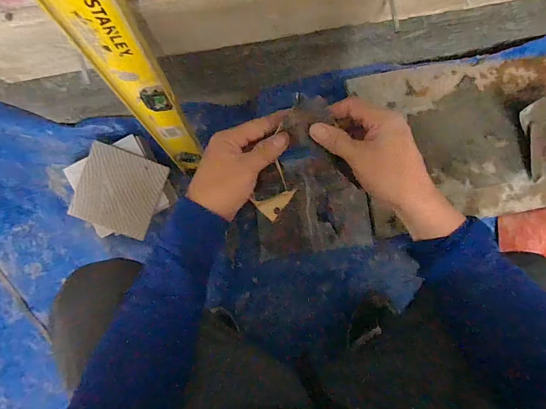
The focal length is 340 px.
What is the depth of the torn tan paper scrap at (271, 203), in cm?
34.9
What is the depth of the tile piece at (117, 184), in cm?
63.3
